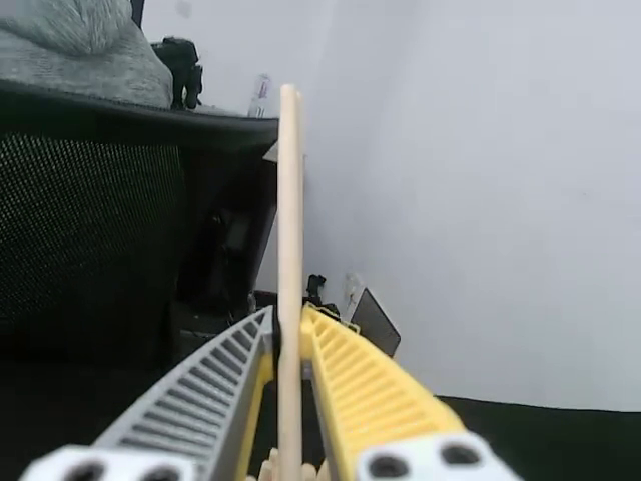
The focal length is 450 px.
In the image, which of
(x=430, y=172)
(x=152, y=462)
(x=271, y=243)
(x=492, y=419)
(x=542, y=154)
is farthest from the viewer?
(x=271, y=243)

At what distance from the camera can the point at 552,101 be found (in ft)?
2.797

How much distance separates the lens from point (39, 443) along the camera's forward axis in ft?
1.089

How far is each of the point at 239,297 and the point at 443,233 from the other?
2.736 feet

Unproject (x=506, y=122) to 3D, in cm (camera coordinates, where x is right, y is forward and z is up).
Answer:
(40.9, 95.0, 23.2)

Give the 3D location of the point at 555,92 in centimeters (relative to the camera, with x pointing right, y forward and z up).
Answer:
(45.6, 84.8, 26.3)

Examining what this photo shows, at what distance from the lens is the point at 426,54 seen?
1265 mm

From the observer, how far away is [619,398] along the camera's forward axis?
67.2 cm

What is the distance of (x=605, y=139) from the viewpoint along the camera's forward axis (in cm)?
74.2

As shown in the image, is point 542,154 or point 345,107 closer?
point 542,154

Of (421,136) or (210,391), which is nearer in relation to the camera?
(210,391)

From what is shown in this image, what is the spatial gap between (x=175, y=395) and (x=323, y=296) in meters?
1.579

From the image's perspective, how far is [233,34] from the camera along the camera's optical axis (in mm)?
1613

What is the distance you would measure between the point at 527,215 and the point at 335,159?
0.905 meters

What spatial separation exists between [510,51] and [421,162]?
34.0 cm

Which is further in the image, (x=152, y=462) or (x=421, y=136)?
(x=421, y=136)

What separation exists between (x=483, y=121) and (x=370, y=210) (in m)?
0.496

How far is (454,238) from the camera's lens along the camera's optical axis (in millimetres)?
1053

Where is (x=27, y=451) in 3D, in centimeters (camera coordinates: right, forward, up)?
(-20.1, 32.3, -15.5)

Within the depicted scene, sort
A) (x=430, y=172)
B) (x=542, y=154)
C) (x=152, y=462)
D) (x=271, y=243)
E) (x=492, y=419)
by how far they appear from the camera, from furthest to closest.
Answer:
1. (x=271, y=243)
2. (x=430, y=172)
3. (x=542, y=154)
4. (x=492, y=419)
5. (x=152, y=462)

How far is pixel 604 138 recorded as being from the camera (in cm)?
74.4

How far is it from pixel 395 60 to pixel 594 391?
106.5 cm

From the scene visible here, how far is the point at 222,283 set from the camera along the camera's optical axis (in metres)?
1.631
